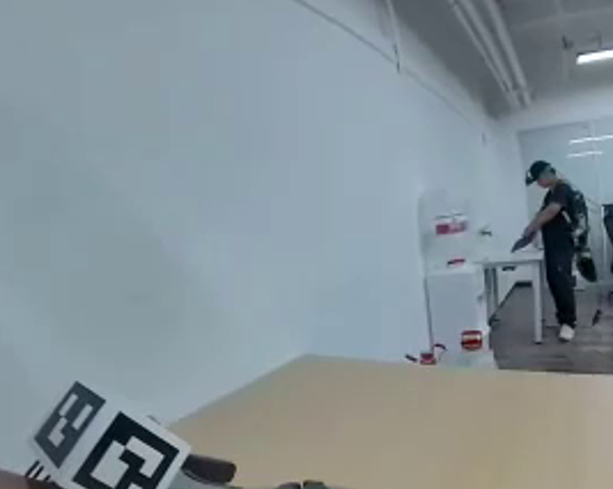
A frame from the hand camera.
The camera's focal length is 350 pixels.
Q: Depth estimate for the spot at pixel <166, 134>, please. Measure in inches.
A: Its depth is about 31.9 inches.
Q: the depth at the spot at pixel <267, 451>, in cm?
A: The camera is 54.1 centimeters from the spot at pixel <267, 451>.
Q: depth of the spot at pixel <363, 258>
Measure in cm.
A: Around 144.2 centimeters.
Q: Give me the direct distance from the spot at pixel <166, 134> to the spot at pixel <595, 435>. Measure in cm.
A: About 105.5 centimeters, straight-line.
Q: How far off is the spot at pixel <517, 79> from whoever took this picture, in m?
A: It's roughly 3.528 meters from the lens.
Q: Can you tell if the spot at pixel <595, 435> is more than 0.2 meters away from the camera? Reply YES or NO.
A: YES
